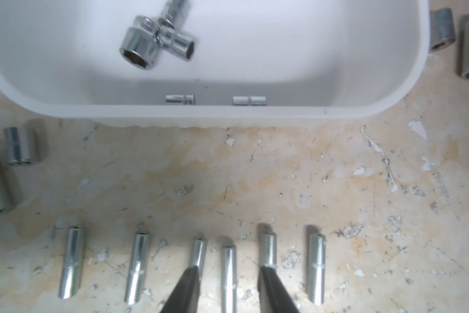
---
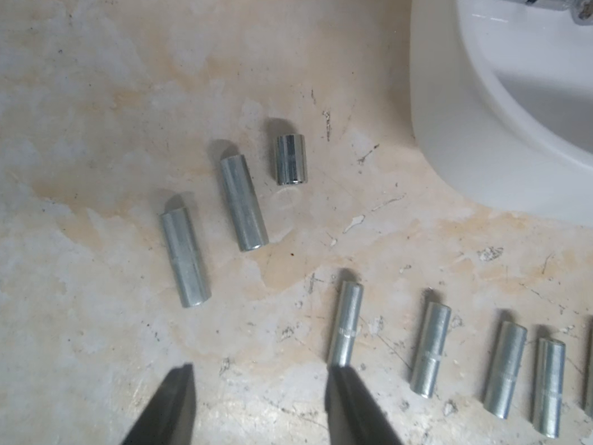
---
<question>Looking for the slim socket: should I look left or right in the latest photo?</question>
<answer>right</answer>
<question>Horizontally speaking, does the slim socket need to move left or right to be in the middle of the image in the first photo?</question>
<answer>right</answer>
